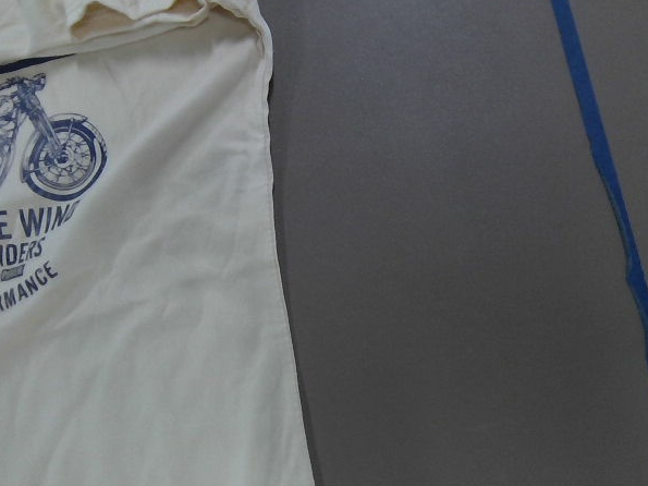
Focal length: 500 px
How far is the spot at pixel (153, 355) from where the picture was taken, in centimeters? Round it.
~28 cm
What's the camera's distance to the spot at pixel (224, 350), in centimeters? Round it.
~28 cm
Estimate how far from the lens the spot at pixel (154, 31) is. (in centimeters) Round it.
~31 cm
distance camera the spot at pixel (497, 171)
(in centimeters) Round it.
~28 cm
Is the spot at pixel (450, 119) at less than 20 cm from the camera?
nope
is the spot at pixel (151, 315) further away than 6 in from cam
yep
